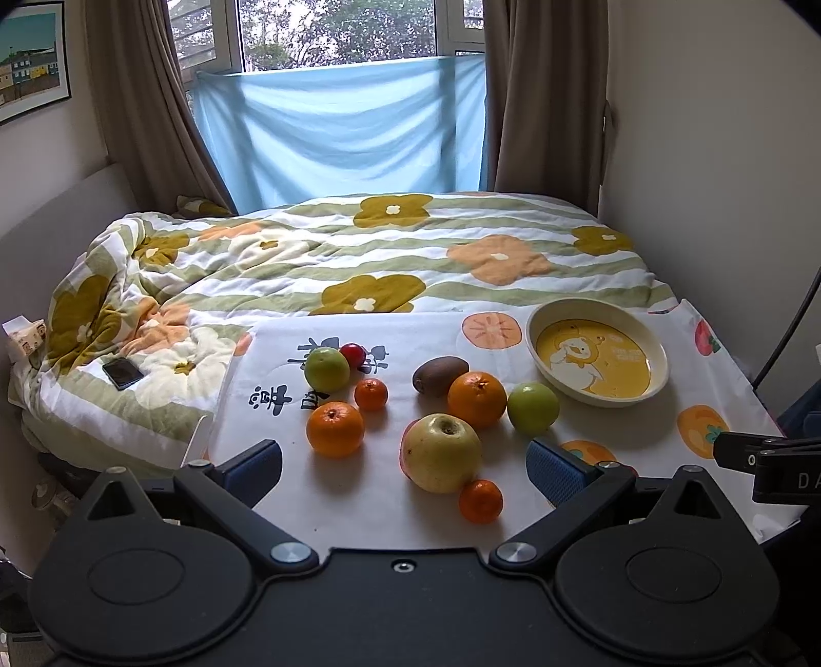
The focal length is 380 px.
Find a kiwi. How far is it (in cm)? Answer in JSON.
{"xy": [437, 373], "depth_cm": 41.3}
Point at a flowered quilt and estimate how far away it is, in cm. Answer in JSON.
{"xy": [163, 293], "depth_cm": 98.6}
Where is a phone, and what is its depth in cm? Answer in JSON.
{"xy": [123, 373], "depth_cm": 75.1}
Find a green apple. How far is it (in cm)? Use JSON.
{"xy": [531, 404], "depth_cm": 36.6}
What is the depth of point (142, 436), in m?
0.639
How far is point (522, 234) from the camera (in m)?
1.132
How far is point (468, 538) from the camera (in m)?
0.307
